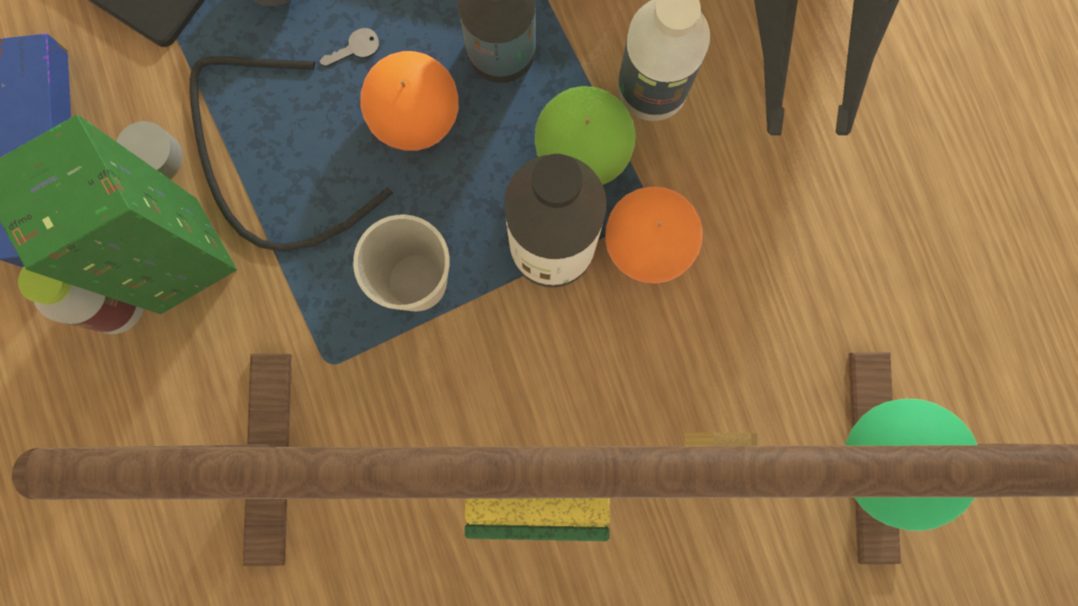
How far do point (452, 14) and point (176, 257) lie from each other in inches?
11.89

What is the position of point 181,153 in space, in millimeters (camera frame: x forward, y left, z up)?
(805, 287, 120)

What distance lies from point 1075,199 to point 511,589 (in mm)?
544

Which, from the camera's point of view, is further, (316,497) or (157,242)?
(157,242)

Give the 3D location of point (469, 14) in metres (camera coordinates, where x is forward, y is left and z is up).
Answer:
(0.716, 0.050, 0.206)

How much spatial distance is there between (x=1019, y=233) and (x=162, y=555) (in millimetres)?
716

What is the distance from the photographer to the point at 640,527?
76.8 cm

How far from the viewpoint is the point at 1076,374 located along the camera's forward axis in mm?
784

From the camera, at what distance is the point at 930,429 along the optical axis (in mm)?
486

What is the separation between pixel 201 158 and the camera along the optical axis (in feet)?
2.625

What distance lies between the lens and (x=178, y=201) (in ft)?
2.384

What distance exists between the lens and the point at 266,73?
0.817 meters

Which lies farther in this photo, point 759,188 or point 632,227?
point 759,188

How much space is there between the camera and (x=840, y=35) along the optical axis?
82.2 cm

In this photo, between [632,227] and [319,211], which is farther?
[319,211]

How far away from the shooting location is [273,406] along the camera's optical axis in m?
0.769

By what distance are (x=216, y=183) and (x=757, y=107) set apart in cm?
44.0

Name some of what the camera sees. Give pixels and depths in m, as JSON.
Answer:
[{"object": "cup", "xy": [402, 263], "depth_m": 0.791}, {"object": "bottle", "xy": [554, 219], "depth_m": 0.619}]
